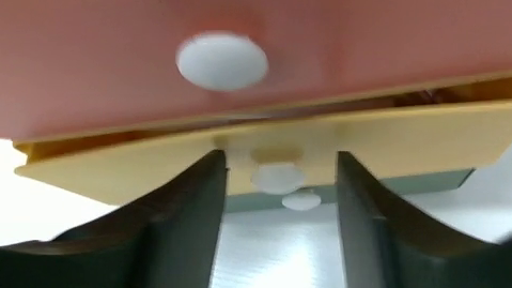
With the gripper as reference, the white knob @ [218, 60] sits to the left.
The lateral move that lines the hand up with the yellow drawer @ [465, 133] is 3 inches right.
From the viewpoint of this photo, the white knob @ [218, 60] is 4 inches away.
